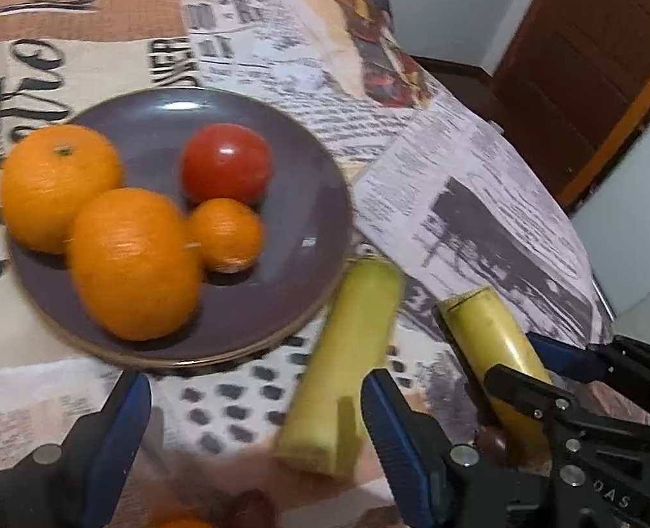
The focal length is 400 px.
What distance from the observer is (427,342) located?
0.715 ft

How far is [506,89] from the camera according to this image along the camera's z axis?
1.868 metres

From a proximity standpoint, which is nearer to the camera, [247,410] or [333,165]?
[247,410]

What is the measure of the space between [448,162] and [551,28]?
1.921 meters

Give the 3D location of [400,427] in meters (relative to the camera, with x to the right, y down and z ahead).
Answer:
(0.018, 0.037, 0.084)

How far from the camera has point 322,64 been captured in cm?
35.8

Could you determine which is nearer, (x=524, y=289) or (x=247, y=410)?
(x=247, y=410)

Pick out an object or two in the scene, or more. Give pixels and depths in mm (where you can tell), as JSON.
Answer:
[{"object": "purple plate", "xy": [309, 195], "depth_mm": 233}, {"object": "brown nut-like fruit", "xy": [251, 512], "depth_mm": 127}, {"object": "wooden door", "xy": [637, 20]}, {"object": "red tomato", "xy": [225, 163], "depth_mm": 187}]

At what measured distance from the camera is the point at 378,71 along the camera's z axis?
1.218 ft

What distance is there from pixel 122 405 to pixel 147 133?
0.645ft

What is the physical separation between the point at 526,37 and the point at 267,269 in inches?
85.30

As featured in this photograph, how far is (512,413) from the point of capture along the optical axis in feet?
0.611

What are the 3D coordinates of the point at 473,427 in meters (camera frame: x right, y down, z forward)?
(0.086, 0.088, 0.197)

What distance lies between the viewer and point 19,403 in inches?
5.01

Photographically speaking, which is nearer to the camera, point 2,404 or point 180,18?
point 2,404

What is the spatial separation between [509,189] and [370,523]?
300 millimetres

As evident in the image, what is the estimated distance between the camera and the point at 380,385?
100 millimetres

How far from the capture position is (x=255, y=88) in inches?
12.56
